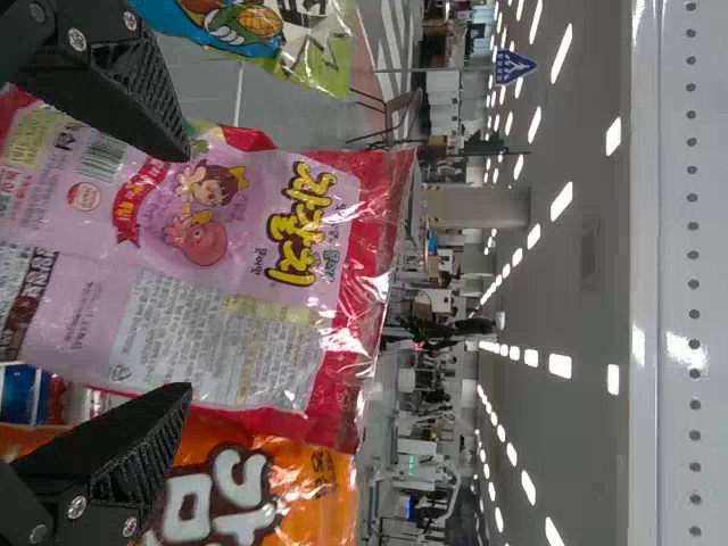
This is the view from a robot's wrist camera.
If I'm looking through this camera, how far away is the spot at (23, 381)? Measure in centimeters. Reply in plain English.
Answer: Relative to the camera, the spot at (23, 381) sits at a depth of 25.4cm.
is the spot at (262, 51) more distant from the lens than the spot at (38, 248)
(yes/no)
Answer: yes
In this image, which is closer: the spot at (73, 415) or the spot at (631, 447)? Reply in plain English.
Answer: Of the spot at (73, 415) and the spot at (631, 447), the shallower in depth is the spot at (631, 447).
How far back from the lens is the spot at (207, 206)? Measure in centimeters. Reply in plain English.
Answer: The estimated depth of the spot at (207, 206) from the camera is 23.4cm.
